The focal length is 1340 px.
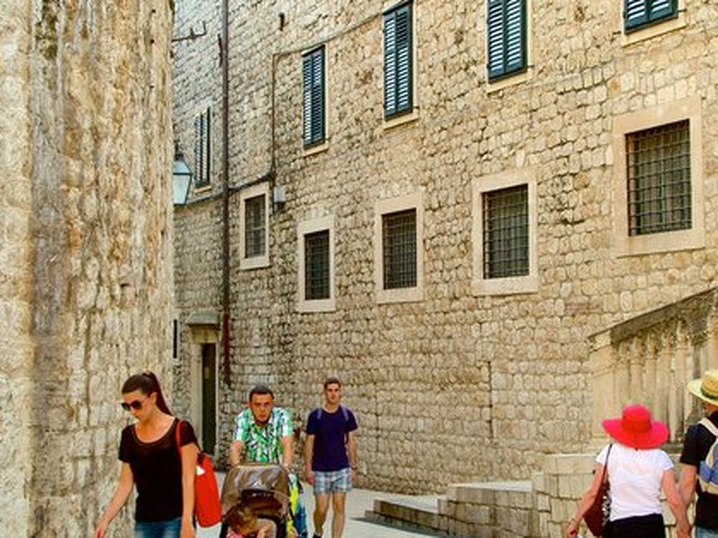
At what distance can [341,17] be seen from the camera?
22.3m

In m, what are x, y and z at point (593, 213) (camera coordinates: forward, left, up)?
(15.63, -2.76, 0.66)

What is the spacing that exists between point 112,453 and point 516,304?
873 cm

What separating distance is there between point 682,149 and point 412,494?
766 cm

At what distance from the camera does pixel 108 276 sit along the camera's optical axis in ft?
30.4

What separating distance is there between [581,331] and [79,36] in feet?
28.2

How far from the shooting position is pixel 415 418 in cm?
1965

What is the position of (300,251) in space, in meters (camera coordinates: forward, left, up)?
(23.62, 1.02, 0.32)

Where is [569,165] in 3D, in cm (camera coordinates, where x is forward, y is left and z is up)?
(1614, -256, 126)

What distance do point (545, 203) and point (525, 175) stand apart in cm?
60

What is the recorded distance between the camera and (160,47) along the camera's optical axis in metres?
10.4

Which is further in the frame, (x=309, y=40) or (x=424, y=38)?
(x=309, y=40)

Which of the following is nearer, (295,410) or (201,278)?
(295,410)

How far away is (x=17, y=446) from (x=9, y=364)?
1.65 ft

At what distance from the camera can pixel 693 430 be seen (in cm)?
747

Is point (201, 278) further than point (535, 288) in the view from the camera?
Yes

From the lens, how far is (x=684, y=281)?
14.0 m

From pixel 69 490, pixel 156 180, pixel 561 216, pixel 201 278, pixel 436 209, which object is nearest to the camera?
pixel 69 490

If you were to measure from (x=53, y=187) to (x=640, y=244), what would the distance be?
7.97 m

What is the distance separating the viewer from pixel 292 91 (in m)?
24.2

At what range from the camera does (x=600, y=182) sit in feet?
50.9

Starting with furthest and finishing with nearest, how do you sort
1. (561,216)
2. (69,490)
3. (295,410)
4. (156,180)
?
(295,410) > (561,216) > (156,180) > (69,490)

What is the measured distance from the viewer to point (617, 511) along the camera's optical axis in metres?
7.41
